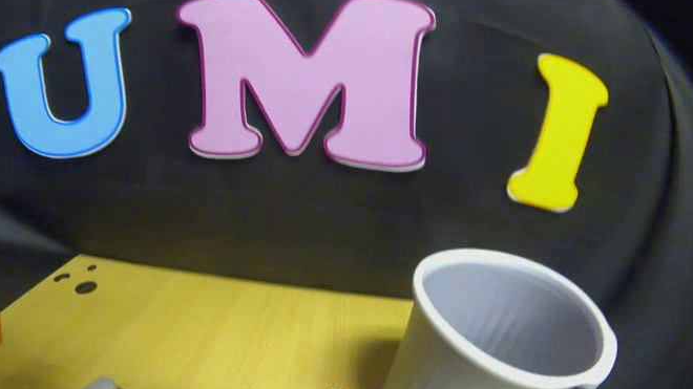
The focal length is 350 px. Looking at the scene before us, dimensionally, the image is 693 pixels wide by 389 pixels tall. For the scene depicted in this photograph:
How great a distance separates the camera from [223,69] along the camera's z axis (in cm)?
40.8

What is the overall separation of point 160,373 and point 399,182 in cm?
48.1

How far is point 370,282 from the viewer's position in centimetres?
61.1

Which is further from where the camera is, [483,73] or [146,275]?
[146,275]

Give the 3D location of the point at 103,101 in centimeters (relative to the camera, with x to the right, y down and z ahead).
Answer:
(-33.9, -18.1, 39.2)

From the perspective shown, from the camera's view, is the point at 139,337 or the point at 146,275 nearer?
the point at 139,337

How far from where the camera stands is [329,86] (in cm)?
43.0

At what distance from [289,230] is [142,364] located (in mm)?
344

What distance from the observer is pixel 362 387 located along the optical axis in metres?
0.435

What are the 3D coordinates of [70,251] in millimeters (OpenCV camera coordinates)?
(-600, 121, 549)

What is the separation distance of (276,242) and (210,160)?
0.638 feet

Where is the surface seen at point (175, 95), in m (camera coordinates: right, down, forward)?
(-0.225, -0.170, 0.417)

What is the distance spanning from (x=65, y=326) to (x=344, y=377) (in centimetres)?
50.1

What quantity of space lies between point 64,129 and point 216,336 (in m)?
0.477

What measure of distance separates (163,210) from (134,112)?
0.201 metres

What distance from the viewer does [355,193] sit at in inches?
20.06

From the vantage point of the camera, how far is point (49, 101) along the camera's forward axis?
36.8cm

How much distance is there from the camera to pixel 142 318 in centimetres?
46.7

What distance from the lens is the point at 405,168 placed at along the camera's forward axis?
0.489 meters

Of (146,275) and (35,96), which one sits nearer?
(35,96)

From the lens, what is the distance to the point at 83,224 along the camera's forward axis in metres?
0.501
